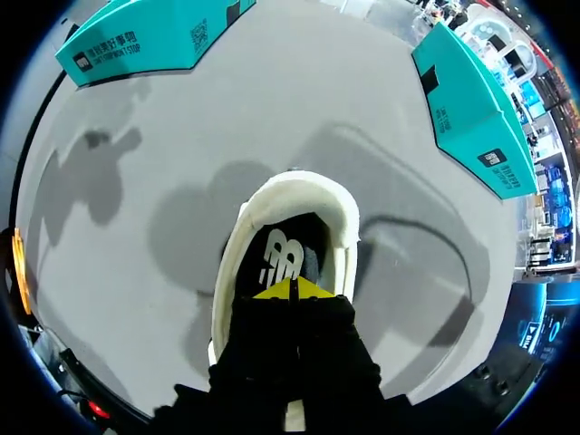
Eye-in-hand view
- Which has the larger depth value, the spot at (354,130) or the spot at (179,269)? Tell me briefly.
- Looks like the spot at (354,130).
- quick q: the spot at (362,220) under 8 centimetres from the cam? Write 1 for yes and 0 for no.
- 0
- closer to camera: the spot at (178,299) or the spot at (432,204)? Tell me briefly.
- The spot at (178,299), it seems.
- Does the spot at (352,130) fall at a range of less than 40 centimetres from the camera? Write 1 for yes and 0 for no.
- 1
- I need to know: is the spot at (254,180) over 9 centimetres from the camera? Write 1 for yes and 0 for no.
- 1
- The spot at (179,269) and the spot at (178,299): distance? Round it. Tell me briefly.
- ~3 centimetres
